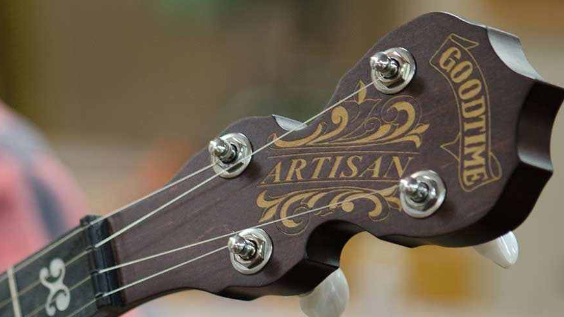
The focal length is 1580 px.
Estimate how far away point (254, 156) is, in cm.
59.8
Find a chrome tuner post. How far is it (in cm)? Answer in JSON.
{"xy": [422, 193], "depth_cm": 54.0}
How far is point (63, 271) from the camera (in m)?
0.64
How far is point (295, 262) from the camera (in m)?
0.58
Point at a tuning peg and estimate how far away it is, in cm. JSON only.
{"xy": [327, 299], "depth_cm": 59.2}
